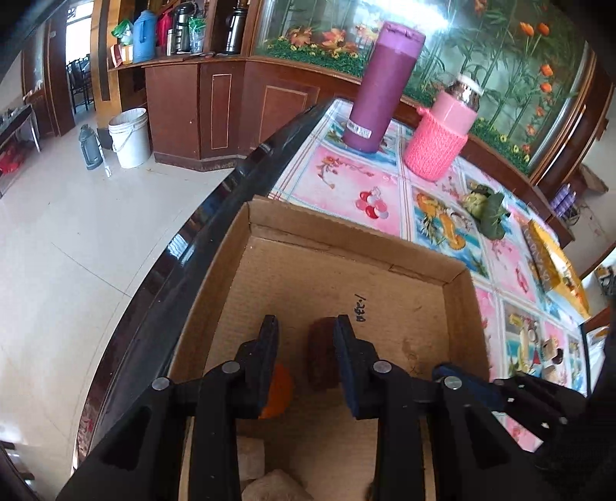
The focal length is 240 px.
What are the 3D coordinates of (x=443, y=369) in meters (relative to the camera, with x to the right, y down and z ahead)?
(0.091, 0.073, 0.126)

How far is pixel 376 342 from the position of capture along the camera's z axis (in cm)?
16.3

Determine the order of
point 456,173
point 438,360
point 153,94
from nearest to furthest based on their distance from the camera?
point 438,360
point 456,173
point 153,94

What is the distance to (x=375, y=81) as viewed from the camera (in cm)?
24.7

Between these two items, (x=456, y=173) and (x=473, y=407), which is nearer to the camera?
(x=473, y=407)

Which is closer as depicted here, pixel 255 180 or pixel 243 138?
pixel 255 180

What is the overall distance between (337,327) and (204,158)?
1481 millimetres

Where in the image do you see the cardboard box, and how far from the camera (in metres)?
(339, 235), 0.184 metres

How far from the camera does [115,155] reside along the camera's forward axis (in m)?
1.296

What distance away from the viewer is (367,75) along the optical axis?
24.9cm

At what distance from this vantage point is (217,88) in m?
0.944

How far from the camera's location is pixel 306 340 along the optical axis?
0.153 m

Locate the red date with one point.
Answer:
(322,355)

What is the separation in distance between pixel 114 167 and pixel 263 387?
1965 mm

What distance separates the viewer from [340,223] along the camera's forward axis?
0.575 ft

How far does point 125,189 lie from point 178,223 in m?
0.557

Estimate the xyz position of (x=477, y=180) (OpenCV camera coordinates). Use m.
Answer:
(0.375, -0.174, 0.400)

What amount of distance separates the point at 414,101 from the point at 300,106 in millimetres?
582

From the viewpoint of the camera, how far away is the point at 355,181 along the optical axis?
28.2cm
